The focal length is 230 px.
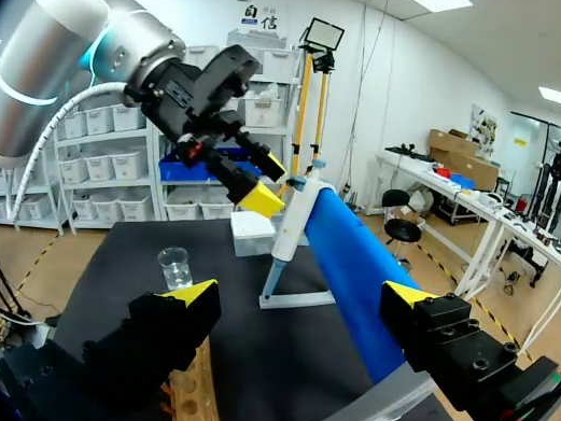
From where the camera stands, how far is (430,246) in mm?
2034

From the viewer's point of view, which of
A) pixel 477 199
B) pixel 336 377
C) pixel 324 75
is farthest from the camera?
pixel 324 75

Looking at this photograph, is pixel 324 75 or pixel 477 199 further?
pixel 324 75

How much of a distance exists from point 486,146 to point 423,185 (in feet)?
6.916

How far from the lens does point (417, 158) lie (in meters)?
1.873

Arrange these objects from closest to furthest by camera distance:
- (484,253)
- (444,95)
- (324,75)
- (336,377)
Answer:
(336,377) < (324,75) < (484,253) < (444,95)

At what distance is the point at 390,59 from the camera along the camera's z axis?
81.52 inches

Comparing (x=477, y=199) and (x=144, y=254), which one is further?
(x=477, y=199)

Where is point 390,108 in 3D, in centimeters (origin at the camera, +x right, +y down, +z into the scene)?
(132.7, -126.1, 235.3)

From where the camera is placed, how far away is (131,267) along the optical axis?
0.480 metres

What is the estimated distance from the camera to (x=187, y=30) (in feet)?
5.199

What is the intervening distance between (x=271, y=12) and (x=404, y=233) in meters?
2.440

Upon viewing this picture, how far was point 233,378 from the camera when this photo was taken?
27.8cm

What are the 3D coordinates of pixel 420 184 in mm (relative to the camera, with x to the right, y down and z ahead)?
(1947, -355, 2732)

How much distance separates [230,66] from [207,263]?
473mm

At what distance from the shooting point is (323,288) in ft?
1.585

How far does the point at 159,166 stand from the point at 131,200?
0.625 m

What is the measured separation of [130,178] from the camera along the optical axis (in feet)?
5.433

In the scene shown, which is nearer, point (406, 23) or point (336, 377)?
point (336, 377)

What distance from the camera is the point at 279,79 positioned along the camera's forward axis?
1.566 metres

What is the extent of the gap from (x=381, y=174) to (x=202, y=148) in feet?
9.467

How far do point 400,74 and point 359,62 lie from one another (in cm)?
62.0

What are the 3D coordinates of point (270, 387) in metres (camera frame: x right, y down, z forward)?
(-0.022, 0.269, 0.270)
